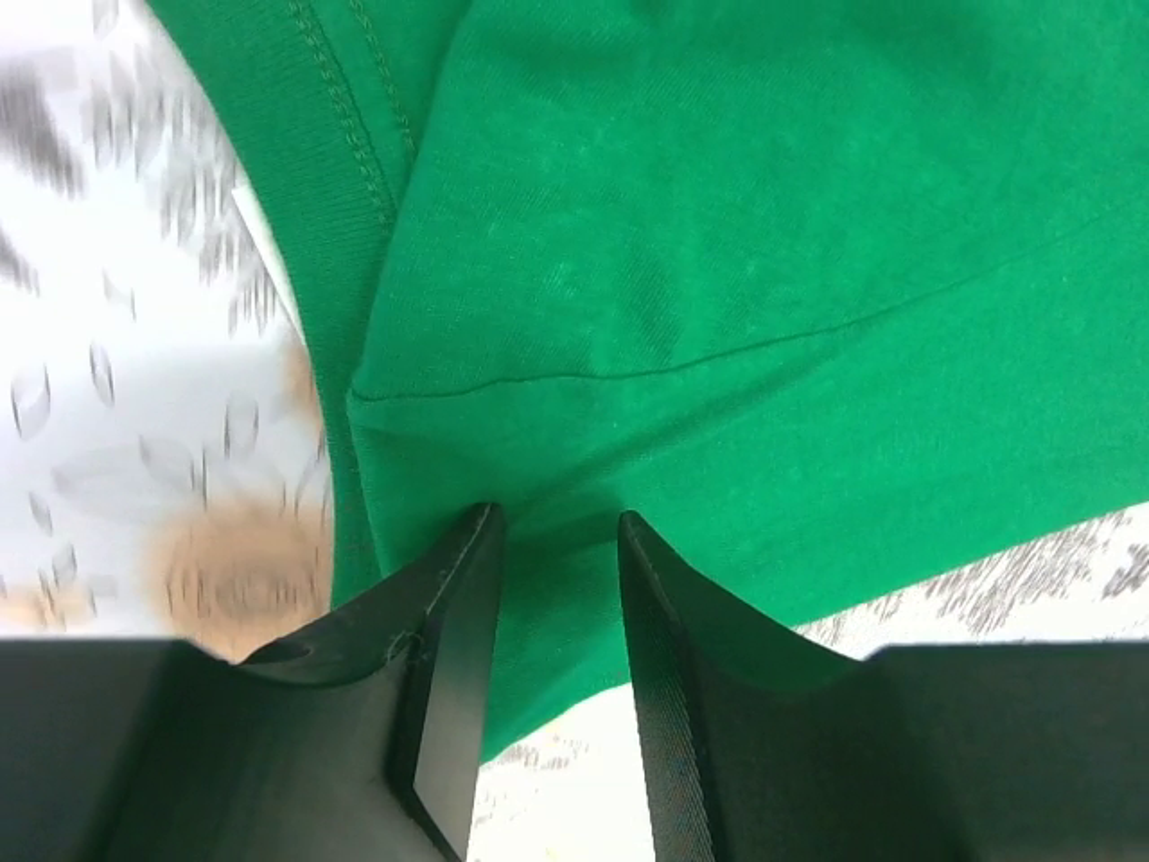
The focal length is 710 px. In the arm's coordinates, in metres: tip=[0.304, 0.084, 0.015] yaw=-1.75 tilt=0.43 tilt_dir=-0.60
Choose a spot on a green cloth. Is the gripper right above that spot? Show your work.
Green cloth: pixel (776, 277)
Going straight down, the gripper lands at: (553, 522)
Offset right in the picture ≈ 0.039 m
Offset up in the picture ≈ 0.052 m
Picture right, in the arm's axes = (cos(yaw), sin(yaw)) = (cos(-1.75), sin(-1.75)) = (-0.178, -0.984)
Picture up, in the arm's axes = (-sin(yaw), cos(yaw)) = (0.984, -0.178)
Move = offset right · picture right + offset up · picture up = 0.039 · (-0.178, -0.984) + 0.052 · (0.984, -0.178) = (0.044, -0.048) m
Target = tip + move = (0.304, 0.084) + (0.044, -0.048) = (0.348, 0.036) m
Distance to move = √(0.044² + (-0.048)²) = 0.065 m
Lined up (within 0.02 m)? 0.065 ≥ 0.02, so no
